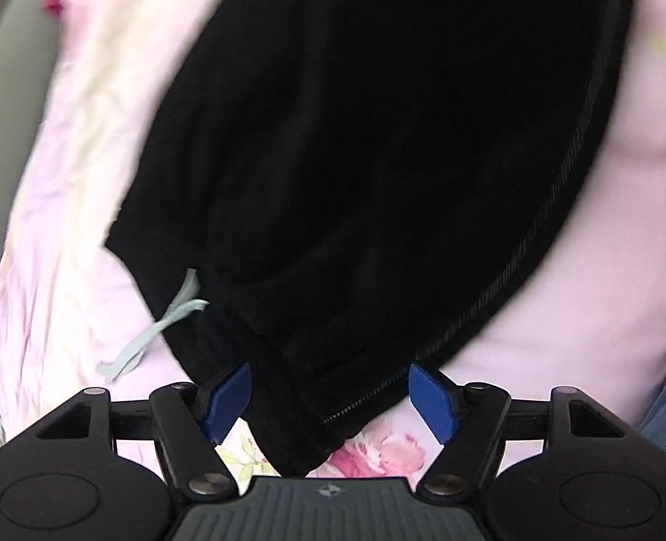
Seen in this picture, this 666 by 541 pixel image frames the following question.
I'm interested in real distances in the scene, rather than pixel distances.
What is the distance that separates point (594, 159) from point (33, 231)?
33.52 inches

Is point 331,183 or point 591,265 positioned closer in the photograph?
point 591,265

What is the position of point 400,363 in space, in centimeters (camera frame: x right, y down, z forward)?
(3.8, 5.2, 21.8)

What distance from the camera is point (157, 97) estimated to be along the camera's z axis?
417 millimetres

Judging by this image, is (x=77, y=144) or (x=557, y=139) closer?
(x=557, y=139)

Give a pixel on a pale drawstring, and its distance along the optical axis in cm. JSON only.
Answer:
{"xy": [173, 313], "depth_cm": 31.4}

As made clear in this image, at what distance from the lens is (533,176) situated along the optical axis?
0.619ft

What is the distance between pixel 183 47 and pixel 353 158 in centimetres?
33.2

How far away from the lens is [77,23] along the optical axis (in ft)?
2.06

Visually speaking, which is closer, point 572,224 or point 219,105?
point 572,224

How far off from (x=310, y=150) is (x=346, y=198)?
0.04 metres

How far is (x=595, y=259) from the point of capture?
0.569 feet

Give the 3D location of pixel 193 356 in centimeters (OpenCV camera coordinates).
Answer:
(-11.0, 6.7, 29.9)

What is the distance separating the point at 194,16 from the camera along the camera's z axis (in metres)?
0.41

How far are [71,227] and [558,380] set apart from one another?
0.63m

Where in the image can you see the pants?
(381,129)

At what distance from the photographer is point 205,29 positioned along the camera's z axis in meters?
0.36

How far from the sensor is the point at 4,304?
2.228ft

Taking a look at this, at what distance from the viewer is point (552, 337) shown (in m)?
0.18
